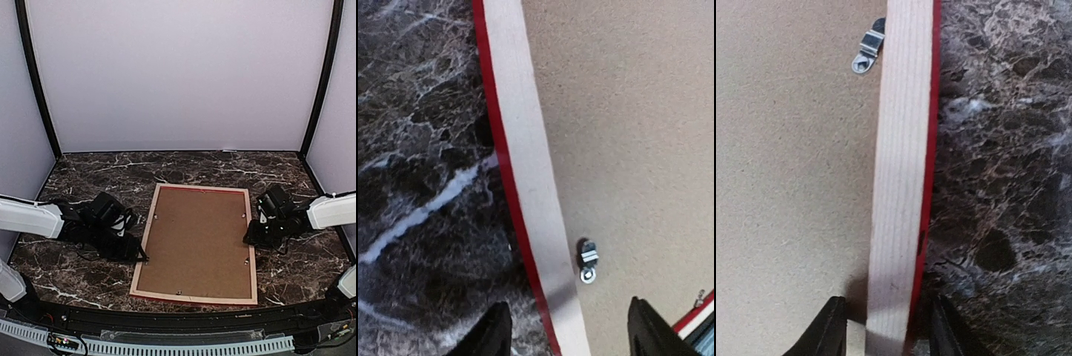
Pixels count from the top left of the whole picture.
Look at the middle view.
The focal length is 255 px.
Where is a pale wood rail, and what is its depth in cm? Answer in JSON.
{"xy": [530, 186], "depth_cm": 10.2}
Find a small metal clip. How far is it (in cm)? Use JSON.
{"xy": [587, 262], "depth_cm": 12.8}
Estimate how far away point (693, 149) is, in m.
0.16
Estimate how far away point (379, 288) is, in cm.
8.4
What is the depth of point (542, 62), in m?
0.11
